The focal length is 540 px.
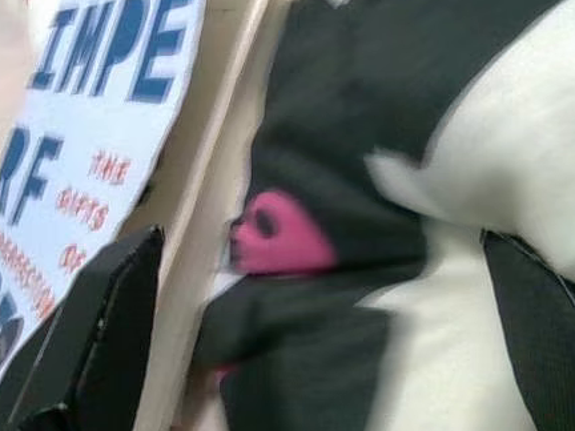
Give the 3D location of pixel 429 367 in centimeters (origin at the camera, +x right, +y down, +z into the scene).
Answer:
(3.0, 3.2, 11.7)

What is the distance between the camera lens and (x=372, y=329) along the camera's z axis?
127 millimetres

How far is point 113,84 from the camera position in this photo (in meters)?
0.18

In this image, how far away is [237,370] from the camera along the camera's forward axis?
152mm

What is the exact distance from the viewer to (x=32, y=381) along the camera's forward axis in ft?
0.23

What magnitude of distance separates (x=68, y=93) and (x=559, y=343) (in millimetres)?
193

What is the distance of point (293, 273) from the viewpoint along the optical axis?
156 mm

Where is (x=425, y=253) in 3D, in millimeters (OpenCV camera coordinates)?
(33, 9, 130)

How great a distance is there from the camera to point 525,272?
8.9 centimetres

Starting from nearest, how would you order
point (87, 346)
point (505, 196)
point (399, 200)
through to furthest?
1. point (87, 346)
2. point (505, 196)
3. point (399, 200)

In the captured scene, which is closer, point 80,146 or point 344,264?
point 344,264

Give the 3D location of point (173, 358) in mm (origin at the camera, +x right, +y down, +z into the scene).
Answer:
(-34, 43, 165)

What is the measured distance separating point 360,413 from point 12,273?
0.14 m

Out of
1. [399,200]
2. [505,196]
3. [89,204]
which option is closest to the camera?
[505,196]

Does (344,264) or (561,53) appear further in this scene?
(344,264)

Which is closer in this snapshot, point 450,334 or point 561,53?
point 561,53

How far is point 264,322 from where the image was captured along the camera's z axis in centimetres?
14.7

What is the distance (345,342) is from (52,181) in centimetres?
12.5

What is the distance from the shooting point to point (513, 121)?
90 millimetres

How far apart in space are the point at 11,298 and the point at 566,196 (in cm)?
17.2

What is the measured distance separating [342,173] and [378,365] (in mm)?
47

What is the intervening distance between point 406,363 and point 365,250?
3.0cm

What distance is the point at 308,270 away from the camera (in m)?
0.15
